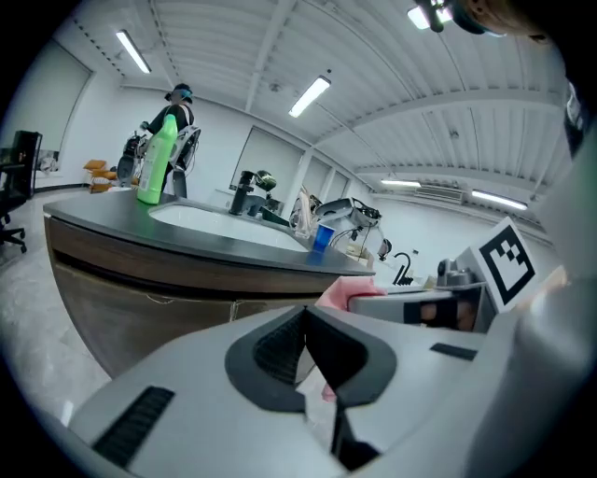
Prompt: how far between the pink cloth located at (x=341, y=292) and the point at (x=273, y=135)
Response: 4.190 meters

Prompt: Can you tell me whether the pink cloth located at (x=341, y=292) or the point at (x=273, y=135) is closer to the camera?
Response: the pink cloth located at (x=341, y=292)

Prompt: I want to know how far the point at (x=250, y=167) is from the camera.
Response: 3.254 meters

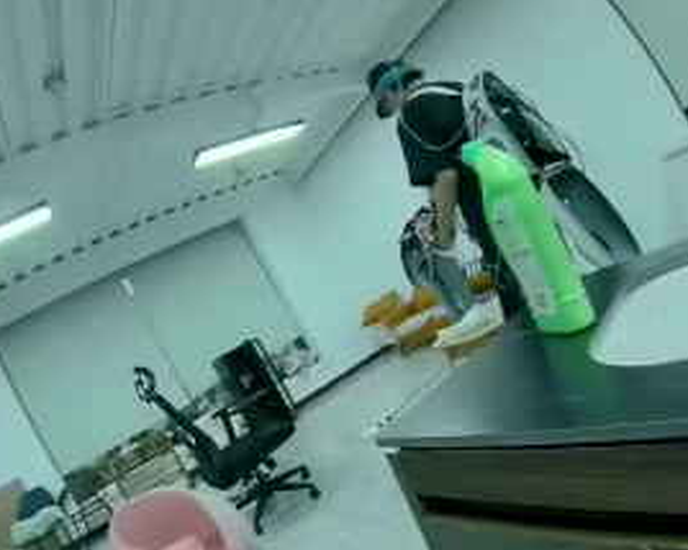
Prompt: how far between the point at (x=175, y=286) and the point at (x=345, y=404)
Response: 2.333 meters

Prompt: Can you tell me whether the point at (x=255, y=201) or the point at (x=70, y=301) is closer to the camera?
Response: the point at (x=70, y=301)

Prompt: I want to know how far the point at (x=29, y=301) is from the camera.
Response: 3.267 meters

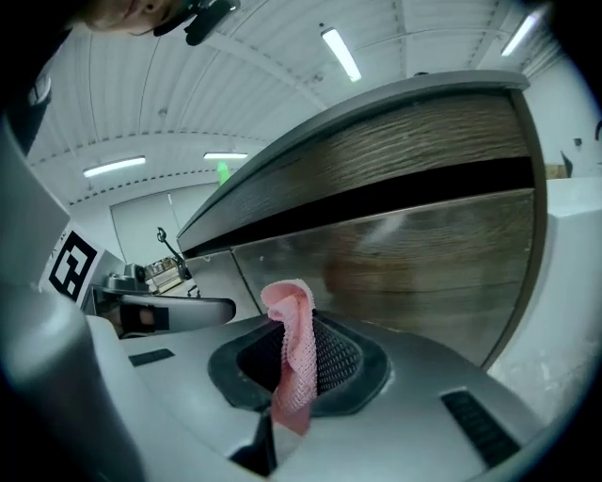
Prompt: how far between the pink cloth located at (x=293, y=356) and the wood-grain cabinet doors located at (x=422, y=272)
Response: 0.118 meters

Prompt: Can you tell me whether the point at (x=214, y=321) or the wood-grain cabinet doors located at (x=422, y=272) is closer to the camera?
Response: the wood-grain cabinet doors located at (x=422, y=272)

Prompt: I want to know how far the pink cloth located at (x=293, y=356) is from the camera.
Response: 0.082 meters

